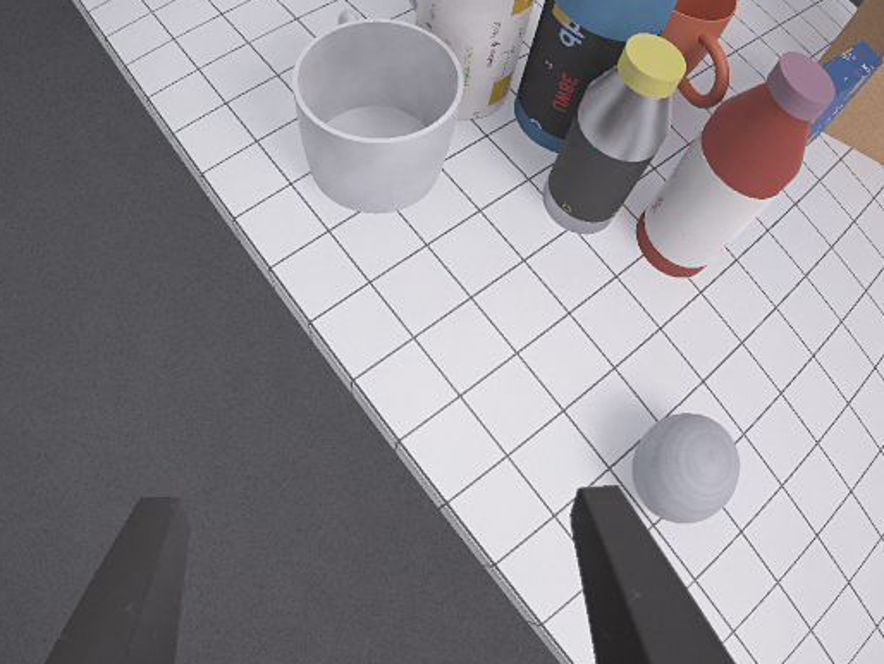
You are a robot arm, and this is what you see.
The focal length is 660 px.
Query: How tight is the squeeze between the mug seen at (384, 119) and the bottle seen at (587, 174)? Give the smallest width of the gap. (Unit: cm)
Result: 6.0
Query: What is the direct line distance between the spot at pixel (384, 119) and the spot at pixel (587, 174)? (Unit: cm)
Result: 13.8
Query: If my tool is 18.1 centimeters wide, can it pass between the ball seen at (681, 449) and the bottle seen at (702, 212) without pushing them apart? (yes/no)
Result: no
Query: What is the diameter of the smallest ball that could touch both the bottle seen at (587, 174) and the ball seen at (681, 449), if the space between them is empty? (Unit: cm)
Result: 12.1
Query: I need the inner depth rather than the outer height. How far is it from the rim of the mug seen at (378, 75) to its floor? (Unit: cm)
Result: 7.2
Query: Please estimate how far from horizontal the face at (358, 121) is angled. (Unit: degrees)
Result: 0
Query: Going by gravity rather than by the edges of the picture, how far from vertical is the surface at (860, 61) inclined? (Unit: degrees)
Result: 90
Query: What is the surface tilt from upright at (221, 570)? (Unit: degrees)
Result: 90
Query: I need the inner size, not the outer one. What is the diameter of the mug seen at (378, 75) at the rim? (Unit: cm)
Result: 8.4
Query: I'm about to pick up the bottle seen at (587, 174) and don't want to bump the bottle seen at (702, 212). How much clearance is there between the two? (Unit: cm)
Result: 1.6
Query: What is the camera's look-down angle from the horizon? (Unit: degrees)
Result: 69
